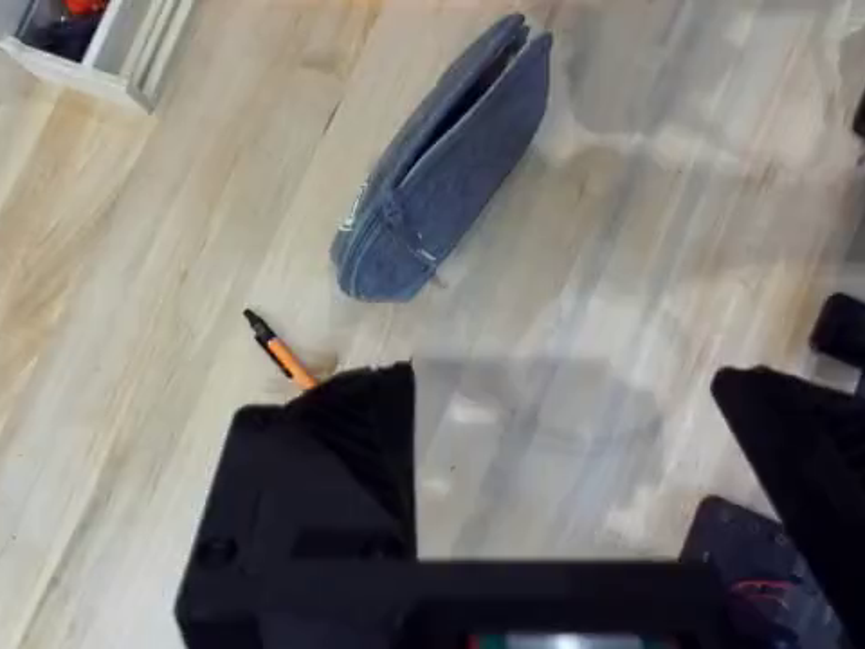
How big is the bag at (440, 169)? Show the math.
Real span ≈ 21.6 cm
Endpoints: (350, 294), (538, 36)
Span in pixels = sqrt((538 - 350)^2 + (294 - 36)^2) = 319 px
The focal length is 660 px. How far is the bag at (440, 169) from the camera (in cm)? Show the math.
Depth = focal length * real span / span in pixels = 660 * 21.6 / 319 = 44.7 cm
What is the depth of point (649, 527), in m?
0.477
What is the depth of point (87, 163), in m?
0.549
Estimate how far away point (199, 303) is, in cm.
52.6
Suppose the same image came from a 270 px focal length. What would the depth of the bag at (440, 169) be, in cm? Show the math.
Depth = focal length * real span / span in pixels = 270 * 21.6 / 319 = 18.3 cm
